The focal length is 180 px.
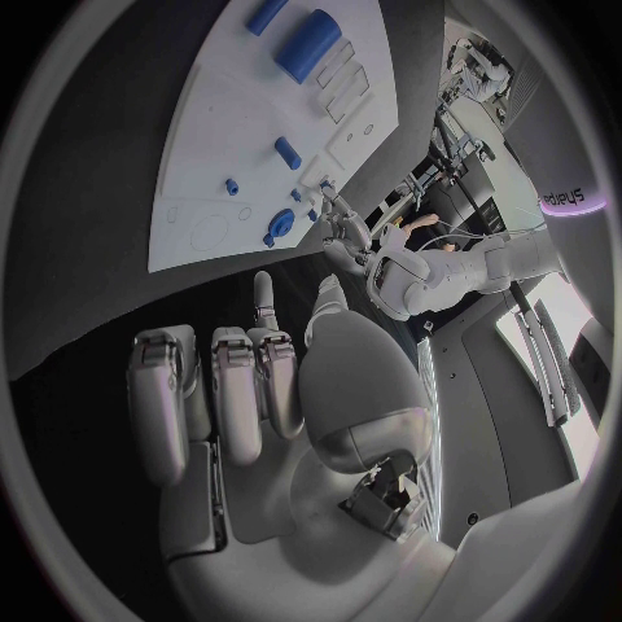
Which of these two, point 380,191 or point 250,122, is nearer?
point 250,122

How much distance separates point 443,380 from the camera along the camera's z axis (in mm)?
1915

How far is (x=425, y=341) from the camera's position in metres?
2.802

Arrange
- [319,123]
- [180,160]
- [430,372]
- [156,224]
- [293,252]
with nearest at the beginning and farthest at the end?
[180,160] < [156,224] < [319,123] < [293,252] < [430,372]

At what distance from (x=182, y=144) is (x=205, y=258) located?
0.589ft

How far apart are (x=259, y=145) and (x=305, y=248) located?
42.3cm

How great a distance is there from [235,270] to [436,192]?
184.3cm

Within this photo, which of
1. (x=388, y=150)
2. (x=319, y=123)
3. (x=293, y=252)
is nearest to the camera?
(x=319, y=123)

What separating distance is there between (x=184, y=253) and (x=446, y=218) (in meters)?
2.004

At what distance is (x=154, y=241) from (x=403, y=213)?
2.256 metres

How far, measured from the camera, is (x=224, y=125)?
0.379 ft

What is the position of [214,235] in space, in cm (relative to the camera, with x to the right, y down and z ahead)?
(-14.3, -9.4, 23.9)

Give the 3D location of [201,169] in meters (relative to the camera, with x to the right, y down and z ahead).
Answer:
(-0.106, -0.114, 0.134)

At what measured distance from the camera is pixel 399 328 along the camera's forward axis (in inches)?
95.76

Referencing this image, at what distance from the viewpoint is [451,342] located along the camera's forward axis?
2.222 meters

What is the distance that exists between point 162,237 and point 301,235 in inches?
13.96

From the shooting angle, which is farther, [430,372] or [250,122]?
[430,372]

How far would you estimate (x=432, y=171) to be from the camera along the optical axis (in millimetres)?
1022

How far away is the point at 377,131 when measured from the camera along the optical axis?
26.5cm

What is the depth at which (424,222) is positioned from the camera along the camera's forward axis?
153.3 centimetres

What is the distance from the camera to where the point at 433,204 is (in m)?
1.347

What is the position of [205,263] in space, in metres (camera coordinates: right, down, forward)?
(-0.183, -0.068, 0.280)

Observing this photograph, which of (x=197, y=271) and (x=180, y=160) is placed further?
(x=197, y=271)
